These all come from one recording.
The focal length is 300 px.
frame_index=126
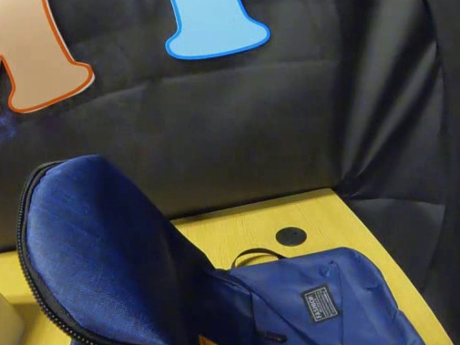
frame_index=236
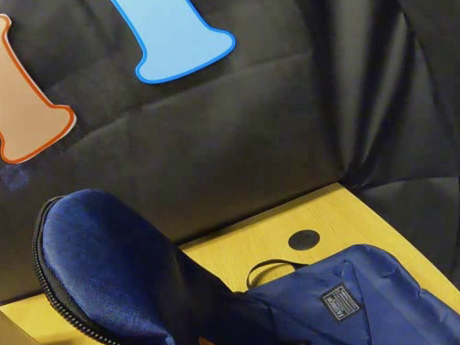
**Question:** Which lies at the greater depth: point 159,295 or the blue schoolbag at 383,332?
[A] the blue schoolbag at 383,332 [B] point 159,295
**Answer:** [A]

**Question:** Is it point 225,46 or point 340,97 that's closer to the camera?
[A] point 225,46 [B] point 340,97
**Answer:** [A]

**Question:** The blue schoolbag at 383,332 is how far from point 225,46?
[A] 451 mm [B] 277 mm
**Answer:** [A]

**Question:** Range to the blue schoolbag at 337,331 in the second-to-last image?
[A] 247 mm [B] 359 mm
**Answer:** [A]

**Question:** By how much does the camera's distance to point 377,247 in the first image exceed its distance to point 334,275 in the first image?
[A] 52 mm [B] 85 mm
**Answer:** [B]

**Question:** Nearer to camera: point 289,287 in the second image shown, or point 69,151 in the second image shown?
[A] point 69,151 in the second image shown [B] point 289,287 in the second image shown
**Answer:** [B]

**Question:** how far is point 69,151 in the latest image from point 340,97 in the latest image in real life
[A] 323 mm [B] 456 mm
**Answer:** [B]

